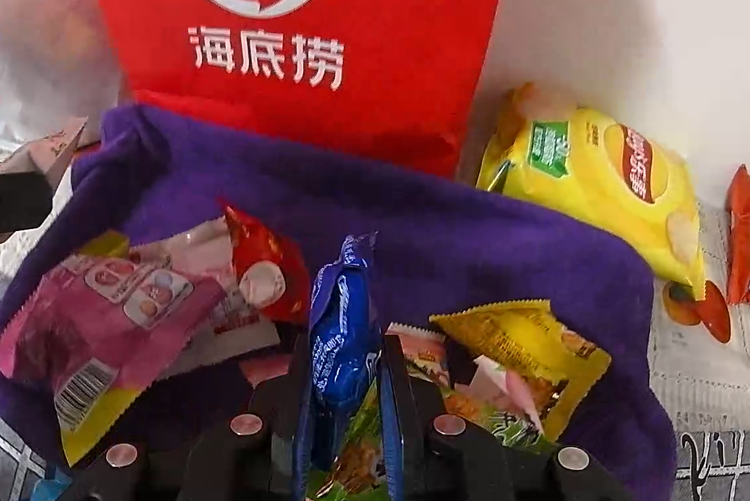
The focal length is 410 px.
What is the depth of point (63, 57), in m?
0.215
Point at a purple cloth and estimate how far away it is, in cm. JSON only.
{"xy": [455, 248], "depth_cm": 21.4}
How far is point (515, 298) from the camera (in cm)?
20.5
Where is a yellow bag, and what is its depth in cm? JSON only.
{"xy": [561, 156], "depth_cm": 21.9}
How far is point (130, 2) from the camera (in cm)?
18.3
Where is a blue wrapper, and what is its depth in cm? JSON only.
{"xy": [345, 331], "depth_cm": 10.0}
